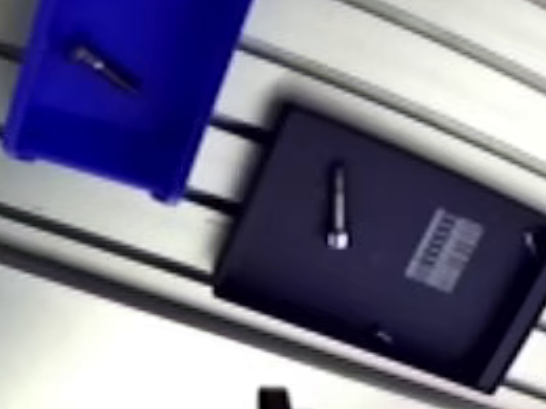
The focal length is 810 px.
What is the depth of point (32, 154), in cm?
44.9
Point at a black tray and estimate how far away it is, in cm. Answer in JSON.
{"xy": [494, 328], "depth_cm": 52.6}
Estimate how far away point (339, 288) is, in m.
0.52
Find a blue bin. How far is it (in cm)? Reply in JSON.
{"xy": [179, 17], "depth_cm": 44.9}
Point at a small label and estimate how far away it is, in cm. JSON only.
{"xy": [444, 248], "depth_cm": 50.6}
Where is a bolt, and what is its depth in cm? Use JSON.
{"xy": [339, 204], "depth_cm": 48.4}
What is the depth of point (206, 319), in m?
0.54
